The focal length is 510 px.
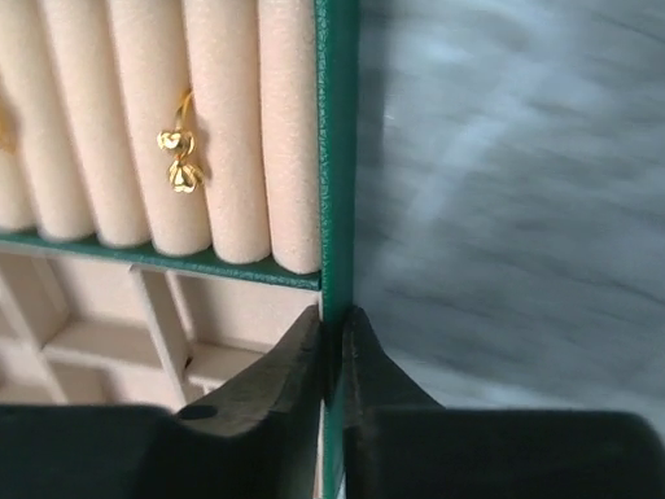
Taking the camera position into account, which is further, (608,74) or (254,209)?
(254,209)

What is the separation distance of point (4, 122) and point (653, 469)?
156 millimetres

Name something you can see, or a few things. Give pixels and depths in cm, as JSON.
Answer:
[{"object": "flat tray", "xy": [340, 143], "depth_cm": 11.7}]

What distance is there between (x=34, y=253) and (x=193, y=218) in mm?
76

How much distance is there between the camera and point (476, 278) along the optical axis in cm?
13.3

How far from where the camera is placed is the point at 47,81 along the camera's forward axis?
5.13 inches

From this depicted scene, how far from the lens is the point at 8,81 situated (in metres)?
0.130

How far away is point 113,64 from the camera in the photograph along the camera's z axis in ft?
0.407

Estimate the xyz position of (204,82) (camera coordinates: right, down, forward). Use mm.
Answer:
(-28, -37, 114)

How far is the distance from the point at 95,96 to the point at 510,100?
0.098 m

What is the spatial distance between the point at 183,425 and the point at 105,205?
0.113 m

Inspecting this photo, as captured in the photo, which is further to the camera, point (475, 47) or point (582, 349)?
point (582, 349)

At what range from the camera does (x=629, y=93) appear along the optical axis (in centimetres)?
10.2

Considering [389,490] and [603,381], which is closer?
[389,490]

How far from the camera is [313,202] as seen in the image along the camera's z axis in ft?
0.398

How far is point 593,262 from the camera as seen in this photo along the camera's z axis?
0.121m

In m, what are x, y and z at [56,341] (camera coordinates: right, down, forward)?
(-0.096, 0.032, 0.180)

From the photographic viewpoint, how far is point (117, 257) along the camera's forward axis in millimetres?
144
